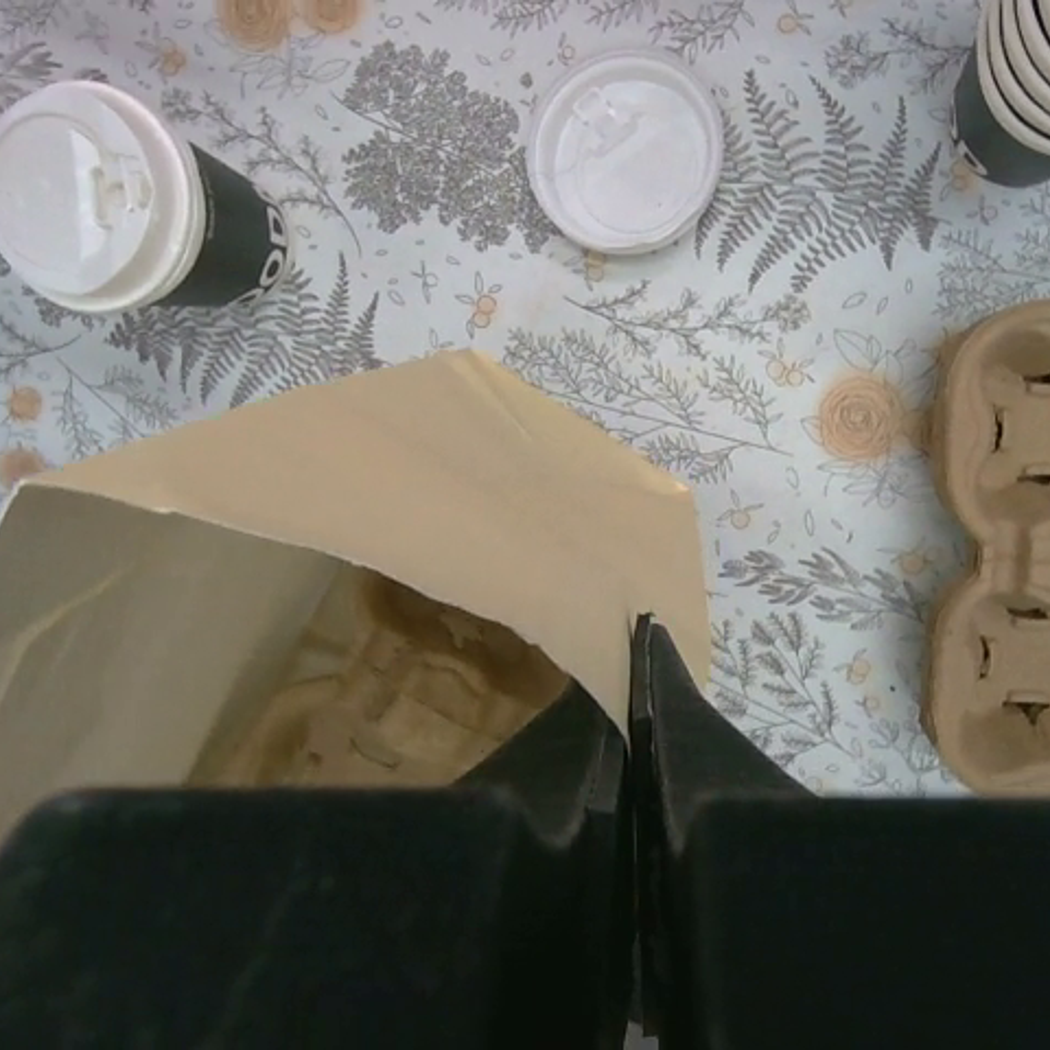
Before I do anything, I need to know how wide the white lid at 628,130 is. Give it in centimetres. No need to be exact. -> 9 centimeters
